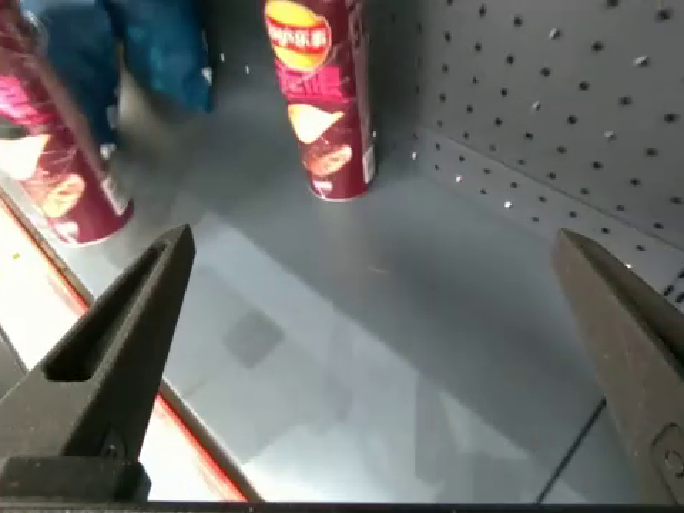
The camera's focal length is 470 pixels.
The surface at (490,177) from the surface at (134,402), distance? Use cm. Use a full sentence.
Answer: The Euclidean distance from the surface at (490,177) to the surface at (134,402) measures 33.9 cm.
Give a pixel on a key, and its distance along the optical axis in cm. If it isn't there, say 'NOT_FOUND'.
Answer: NOT_FOUND
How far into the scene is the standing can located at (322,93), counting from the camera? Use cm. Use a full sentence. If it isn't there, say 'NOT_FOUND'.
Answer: The camera sees the standing can located at (322,93) at a depth of 33.6 cm.
